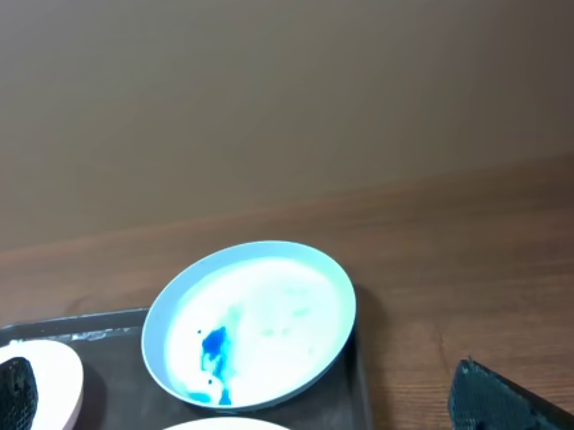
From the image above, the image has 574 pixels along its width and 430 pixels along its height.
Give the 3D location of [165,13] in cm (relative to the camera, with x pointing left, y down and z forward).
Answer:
(14.9, -24.6, 51.5)

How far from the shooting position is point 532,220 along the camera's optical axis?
471 mm

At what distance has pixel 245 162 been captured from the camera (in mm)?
601

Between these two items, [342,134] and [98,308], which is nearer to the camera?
[98,308]

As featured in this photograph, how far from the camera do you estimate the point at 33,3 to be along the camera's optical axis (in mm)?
508

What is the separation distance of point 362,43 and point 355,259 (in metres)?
0.263

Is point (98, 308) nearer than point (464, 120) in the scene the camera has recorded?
Yes

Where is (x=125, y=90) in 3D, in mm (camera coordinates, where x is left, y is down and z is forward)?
(216, -166, 557)

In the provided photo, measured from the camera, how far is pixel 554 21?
52.4cm

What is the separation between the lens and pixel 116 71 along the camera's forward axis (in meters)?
0.545

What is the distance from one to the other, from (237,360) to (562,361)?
22.9 centimetres

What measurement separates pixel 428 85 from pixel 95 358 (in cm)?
49.2

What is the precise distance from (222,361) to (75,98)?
42.4cm

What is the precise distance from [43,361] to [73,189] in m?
0.320

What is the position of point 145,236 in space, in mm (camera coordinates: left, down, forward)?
(209, 32, 616)

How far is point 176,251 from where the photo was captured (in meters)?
0.559

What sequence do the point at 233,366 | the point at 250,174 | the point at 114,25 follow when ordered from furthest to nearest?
the point at 250,174 → the point at 114,25 → the point at 233,366

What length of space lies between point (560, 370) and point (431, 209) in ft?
0.839

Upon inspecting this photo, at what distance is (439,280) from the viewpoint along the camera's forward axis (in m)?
0.409

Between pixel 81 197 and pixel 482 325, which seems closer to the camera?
pixel 482 325

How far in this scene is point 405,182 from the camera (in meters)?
0.613

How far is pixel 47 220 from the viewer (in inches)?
25.45

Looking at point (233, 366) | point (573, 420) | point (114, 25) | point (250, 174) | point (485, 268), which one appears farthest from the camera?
point (250, 174)
